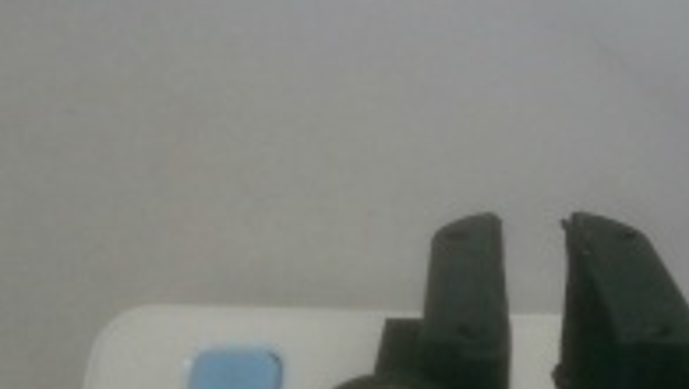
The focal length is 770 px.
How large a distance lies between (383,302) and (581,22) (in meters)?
0.096

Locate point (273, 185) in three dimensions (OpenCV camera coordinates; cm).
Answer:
(-1.8, -0.2, 20.8)

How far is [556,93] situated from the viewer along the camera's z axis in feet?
0.665

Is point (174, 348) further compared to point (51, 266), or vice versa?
point (51, 266)

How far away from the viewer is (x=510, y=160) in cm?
19.8

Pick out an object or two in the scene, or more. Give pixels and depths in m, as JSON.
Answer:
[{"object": "strip", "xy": [160, 341], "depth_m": 0.165}]

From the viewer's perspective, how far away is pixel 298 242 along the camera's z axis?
0.200 metres

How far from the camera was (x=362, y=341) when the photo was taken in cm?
15.6

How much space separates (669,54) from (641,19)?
0.014m

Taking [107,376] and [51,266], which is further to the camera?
[51,266]

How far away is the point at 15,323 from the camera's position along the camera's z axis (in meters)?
0.207

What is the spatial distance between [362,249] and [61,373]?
79mm

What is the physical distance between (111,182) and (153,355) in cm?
6.9

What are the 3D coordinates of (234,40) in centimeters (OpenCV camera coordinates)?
(-3.0, -4.4, 22.9)

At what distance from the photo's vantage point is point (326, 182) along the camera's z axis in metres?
0.206

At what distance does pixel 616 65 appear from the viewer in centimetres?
20.3

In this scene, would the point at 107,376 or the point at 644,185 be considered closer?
the point at 107,376

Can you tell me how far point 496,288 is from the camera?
8.3 cm
